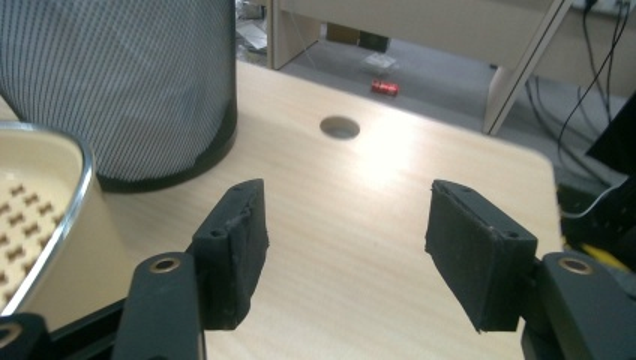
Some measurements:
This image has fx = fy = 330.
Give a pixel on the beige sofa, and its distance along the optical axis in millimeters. Not in frame.
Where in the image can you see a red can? (384, 87)
